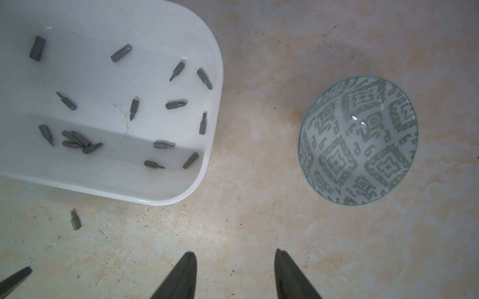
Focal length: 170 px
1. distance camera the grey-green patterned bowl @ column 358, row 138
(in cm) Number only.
20.7
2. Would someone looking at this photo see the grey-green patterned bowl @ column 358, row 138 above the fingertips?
Yep
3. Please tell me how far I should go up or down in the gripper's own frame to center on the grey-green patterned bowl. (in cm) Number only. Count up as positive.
1.4
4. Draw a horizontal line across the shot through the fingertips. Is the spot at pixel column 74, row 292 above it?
Nope
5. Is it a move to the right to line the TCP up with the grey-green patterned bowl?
Yep
